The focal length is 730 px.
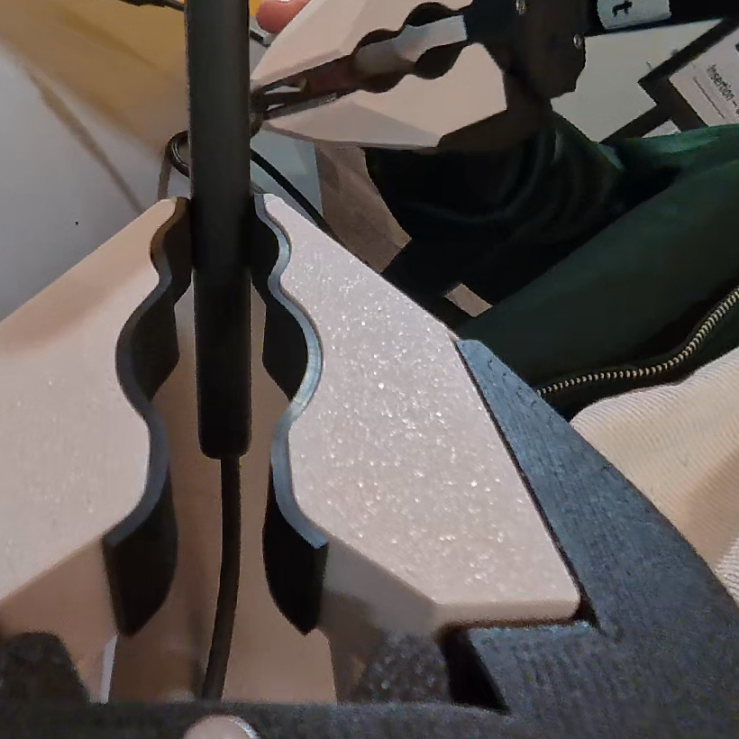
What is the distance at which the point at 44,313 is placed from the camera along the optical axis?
0.092m

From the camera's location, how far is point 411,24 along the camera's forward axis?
9.00 inches

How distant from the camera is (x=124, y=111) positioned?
265mm

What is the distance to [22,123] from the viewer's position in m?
0.211

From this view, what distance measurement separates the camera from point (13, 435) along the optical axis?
76 millimetres

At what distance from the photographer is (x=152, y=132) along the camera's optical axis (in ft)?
0.905

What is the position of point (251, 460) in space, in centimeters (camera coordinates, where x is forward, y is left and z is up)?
(23.2, 4.0, -2.7)

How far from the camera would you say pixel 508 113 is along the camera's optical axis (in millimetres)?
257

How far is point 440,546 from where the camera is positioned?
0.075 metres

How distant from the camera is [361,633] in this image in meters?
0.076

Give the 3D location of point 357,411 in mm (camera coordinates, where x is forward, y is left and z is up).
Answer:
(87, 3, -4)
